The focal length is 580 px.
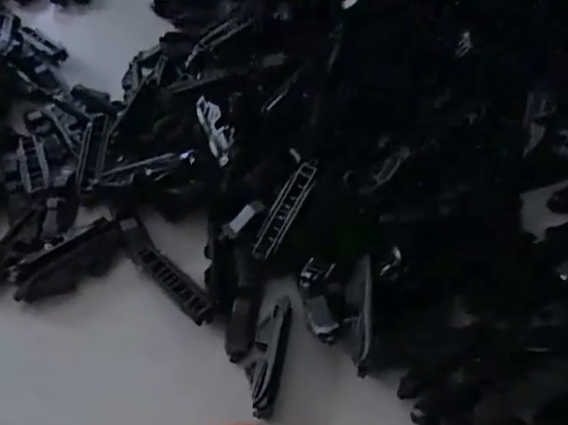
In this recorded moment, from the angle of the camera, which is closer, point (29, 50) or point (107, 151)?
point (107, 151)

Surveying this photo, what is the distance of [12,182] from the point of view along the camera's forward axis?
0.449 metres

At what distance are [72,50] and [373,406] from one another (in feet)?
1.458

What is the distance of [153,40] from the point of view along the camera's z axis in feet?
1.957

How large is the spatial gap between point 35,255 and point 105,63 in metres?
0.227

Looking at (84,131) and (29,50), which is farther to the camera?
(29,50)

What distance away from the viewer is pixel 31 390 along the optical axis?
1.297 feet

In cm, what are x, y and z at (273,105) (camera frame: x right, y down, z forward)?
(-0.9, -8.7, 47.7)

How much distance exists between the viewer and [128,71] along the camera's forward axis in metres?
0.556

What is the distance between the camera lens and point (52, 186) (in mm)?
452

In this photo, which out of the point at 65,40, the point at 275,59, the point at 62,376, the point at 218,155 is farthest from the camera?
the point at 65,40

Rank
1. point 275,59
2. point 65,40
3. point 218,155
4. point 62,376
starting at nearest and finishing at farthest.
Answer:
point 62,376, point 218,155, point 275,59, point 65,40

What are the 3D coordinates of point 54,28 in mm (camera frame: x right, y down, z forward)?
(-241, -193, 611)

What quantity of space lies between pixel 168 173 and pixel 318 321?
0.553ft

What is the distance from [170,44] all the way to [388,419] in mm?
409

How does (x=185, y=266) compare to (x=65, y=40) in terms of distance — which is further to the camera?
(x=65, y=40)

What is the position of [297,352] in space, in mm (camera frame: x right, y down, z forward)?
(9, 91, 378)

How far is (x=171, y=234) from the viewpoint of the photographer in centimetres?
43.1

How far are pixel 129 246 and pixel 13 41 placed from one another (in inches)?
10.66

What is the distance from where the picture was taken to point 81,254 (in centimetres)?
42.4

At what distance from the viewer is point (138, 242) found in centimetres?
43.0

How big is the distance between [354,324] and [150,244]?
0.163 meters

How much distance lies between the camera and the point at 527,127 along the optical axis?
19.30 inches
